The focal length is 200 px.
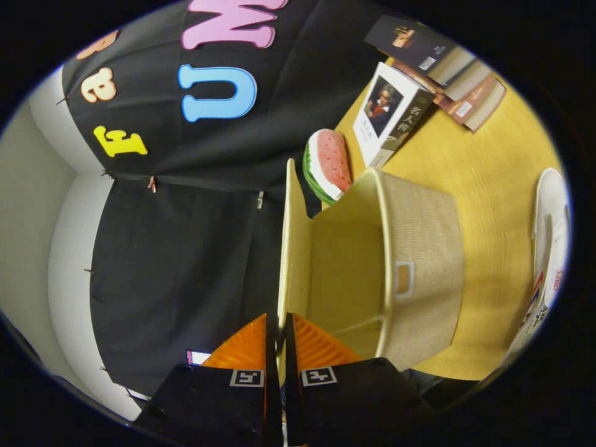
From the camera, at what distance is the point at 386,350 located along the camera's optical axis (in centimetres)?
13.1

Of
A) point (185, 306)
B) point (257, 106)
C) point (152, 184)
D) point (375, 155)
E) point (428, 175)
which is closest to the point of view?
point (428, 175)

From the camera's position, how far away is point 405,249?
0.163 m

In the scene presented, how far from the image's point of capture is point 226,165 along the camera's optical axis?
100.8 cm

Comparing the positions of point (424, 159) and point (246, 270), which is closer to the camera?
point (424, 159)

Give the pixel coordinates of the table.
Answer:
(483, 167)

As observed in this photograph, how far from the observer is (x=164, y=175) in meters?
1.060

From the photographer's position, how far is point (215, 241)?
3.561ft

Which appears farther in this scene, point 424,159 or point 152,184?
point 152,184

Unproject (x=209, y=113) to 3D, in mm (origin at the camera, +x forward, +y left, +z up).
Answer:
(660, 345, 524)

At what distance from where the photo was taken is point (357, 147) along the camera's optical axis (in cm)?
57.9

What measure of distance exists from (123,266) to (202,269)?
1.877 ft

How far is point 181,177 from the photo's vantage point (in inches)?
42.97

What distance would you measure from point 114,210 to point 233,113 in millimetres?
1134

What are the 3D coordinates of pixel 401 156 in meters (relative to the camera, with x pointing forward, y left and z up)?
(0.380, -0.228, 0.168)

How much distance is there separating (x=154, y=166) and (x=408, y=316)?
1352mm

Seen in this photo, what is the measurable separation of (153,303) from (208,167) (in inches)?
38.10

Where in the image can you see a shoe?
(549, 249)

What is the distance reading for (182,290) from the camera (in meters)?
0.957

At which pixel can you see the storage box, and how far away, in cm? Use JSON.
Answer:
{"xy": [421, 273], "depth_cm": 16.3}
